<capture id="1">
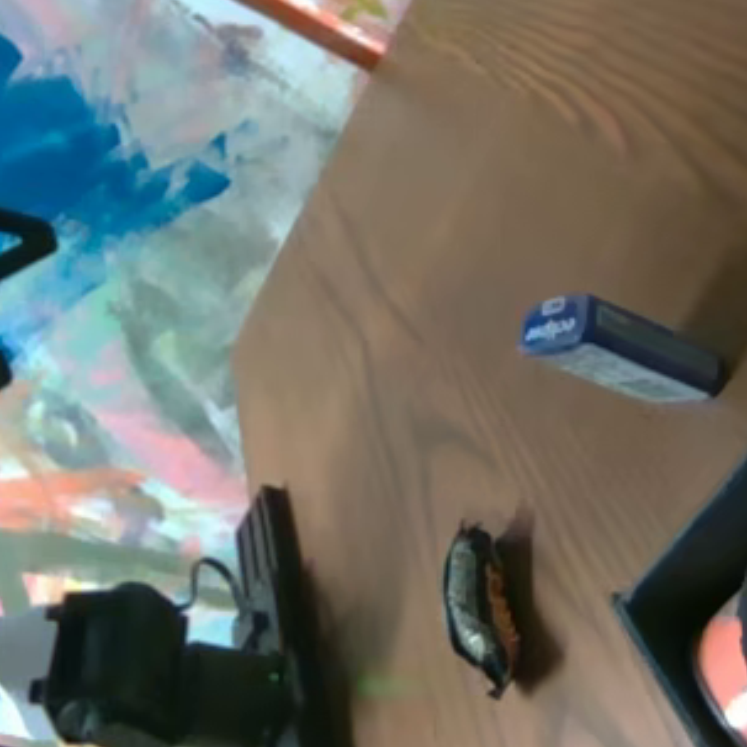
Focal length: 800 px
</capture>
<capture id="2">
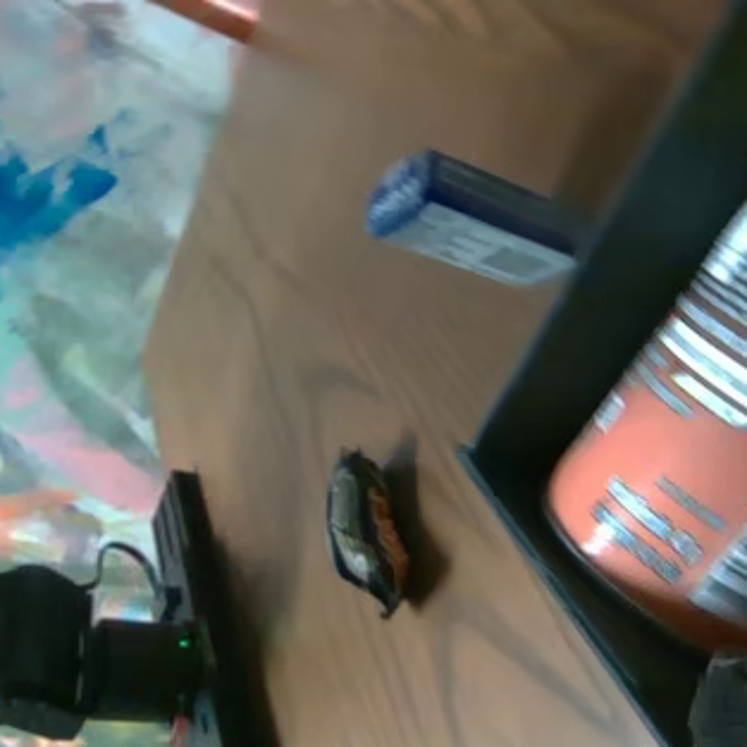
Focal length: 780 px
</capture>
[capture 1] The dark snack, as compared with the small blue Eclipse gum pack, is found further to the left in the image.
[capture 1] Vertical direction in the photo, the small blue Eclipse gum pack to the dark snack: down.
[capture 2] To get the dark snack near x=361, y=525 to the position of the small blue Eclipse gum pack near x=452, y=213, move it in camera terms 26 millimetres to the right, 119 millimetres up and 83 millimetres back.
